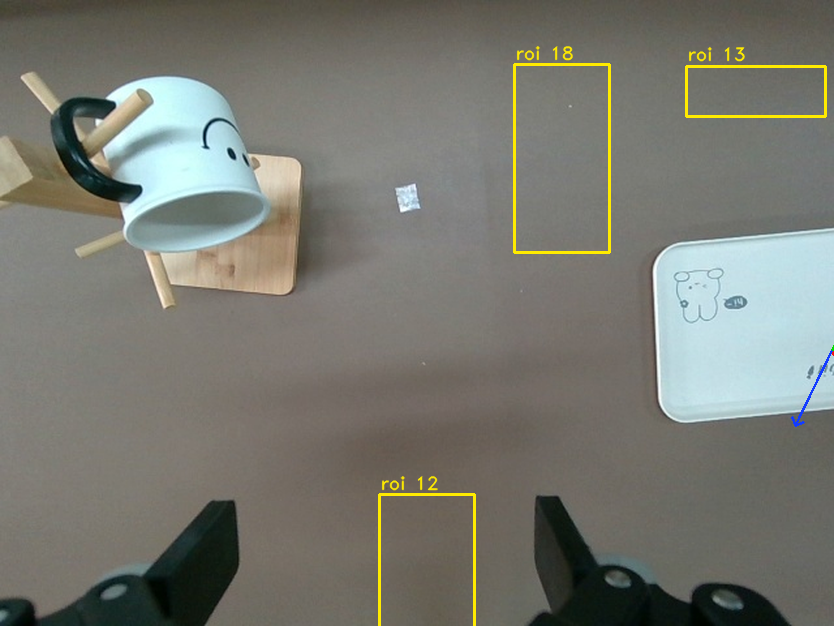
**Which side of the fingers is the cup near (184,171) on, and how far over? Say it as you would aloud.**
Left one hundred thirty-four millimetres.

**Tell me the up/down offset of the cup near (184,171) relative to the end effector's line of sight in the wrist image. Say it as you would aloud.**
Up one hundred thirty-eight millimetres.

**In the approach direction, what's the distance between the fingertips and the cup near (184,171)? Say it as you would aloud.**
One hundred fifty-two millimetres.

